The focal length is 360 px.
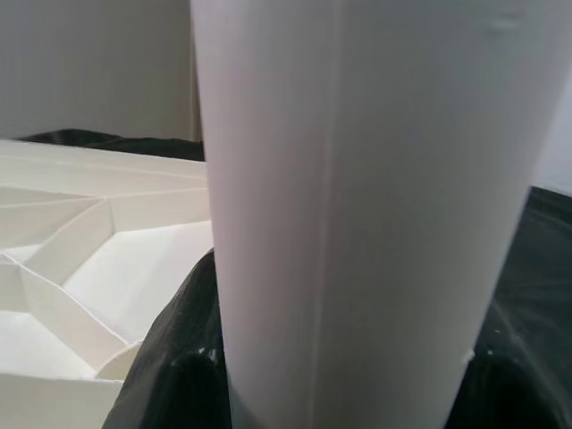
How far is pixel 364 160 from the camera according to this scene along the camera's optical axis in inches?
1.90

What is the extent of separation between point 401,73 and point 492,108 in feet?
0.04

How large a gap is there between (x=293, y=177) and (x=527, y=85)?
0.109 ft

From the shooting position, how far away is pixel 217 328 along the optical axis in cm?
6.0

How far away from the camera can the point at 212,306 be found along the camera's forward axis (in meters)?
0.06

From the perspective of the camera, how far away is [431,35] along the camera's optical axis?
4.3cm

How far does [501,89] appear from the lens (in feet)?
0.15

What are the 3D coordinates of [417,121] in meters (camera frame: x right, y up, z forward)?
(0.017, 0.012, 0.047)

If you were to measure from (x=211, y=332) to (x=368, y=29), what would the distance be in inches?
1.96

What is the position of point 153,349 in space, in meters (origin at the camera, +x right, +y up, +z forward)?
(-0.022, -0.023, 0.059)

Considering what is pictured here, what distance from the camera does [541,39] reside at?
1.77 inches

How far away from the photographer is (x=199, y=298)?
65 millimetres

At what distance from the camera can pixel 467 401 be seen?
0.06 metres

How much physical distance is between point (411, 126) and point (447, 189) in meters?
0.01

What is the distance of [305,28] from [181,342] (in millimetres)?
50

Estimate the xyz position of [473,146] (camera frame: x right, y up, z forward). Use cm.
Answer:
(2.5, 0.9, 4.9)

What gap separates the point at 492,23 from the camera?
0.04 meters
